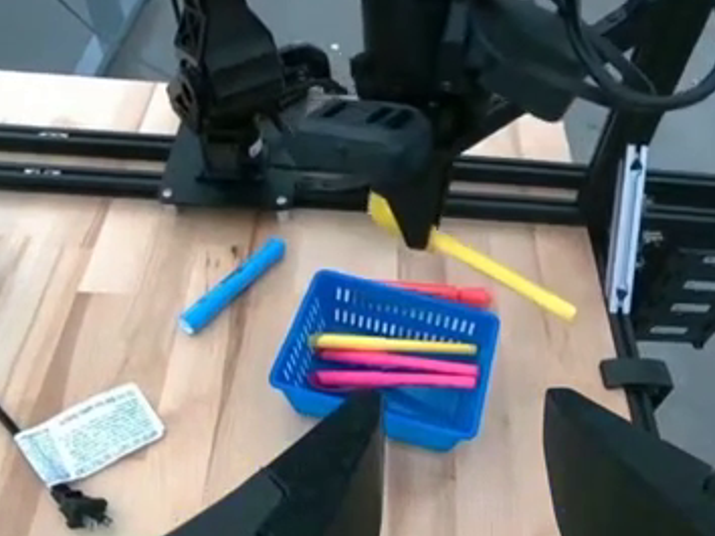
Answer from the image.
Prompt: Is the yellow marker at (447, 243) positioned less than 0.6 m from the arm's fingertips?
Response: Yes.

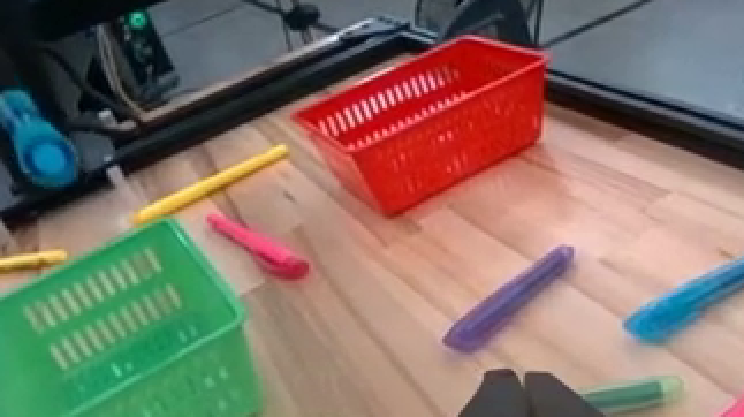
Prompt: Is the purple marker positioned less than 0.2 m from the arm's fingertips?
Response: No.

